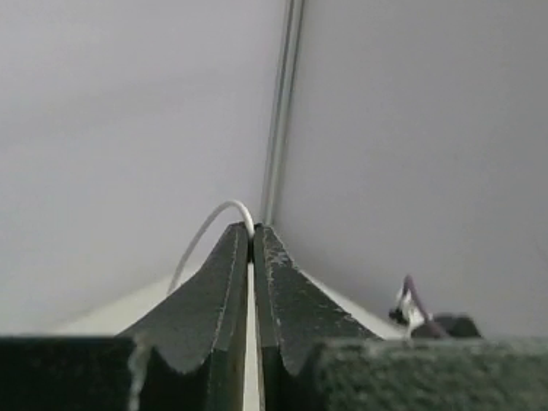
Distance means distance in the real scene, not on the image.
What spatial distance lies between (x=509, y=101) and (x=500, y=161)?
9.5 cm

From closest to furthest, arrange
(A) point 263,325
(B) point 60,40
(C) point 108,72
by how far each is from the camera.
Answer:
(A) point 263,325 → (B) point 60,40 → (C) point 108,72

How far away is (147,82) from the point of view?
859mm

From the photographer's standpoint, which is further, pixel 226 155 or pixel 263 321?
pixel 226 155

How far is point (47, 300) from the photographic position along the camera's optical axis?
0.903m

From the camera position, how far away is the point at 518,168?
34.86 inches

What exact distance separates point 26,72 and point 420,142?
63.3 cm

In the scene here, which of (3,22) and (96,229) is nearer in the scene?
(3,22)

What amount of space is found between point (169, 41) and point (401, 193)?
488mm

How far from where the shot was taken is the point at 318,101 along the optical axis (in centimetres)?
111.3

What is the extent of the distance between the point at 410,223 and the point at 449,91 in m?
0.253

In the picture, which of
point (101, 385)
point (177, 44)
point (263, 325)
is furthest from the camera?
point (177, 44)

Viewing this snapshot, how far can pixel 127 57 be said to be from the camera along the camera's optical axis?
2.668ft

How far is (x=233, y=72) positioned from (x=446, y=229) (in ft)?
1.507

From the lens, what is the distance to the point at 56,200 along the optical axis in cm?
83.1

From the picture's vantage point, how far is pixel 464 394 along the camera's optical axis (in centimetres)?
3.2

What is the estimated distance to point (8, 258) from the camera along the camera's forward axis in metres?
0.815

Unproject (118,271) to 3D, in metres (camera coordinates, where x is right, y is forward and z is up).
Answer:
(-0.270, 0.995, -0.114)

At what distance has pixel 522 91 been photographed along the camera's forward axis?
846 mm

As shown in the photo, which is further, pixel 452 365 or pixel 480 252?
pixel 480 252

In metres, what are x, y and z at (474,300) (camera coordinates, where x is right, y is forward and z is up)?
(0.343, 1.001, -0.163)

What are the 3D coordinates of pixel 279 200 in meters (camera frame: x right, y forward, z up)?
(0.010, 1.265, 0.013)

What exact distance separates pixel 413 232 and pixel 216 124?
1.329 feet
